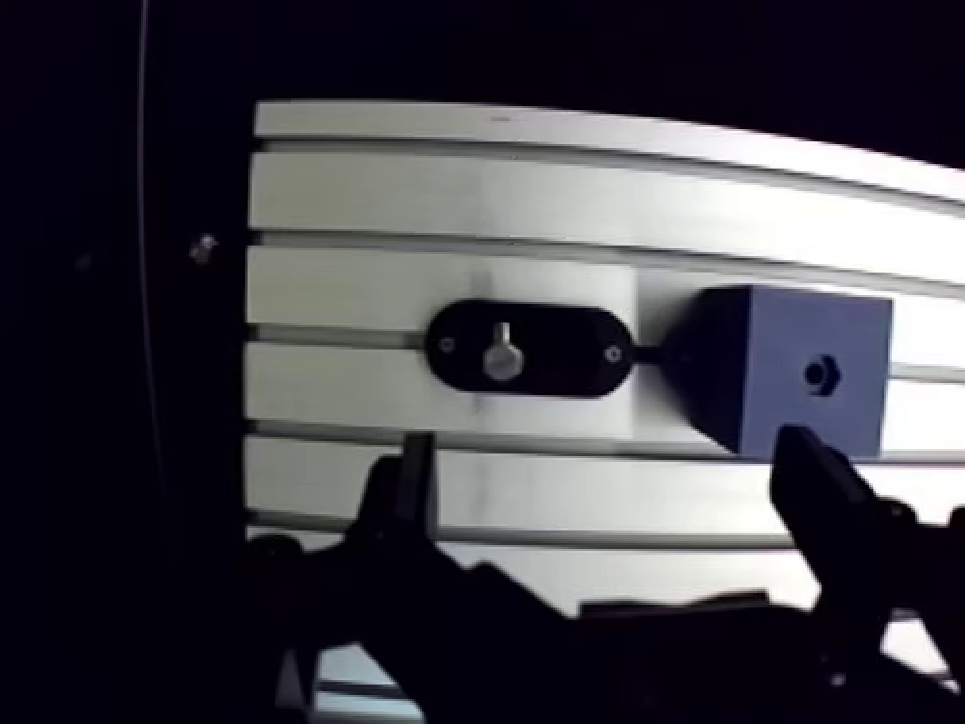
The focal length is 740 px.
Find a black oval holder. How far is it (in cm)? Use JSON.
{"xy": [573, 353], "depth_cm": 36.1}
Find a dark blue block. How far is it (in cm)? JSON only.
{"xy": [786, 366], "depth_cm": 30.3}
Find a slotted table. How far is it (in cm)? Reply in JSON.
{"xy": [363, 289], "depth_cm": 37.1}
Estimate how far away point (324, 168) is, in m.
0.366
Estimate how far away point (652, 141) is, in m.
0.364
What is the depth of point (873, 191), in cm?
36.9
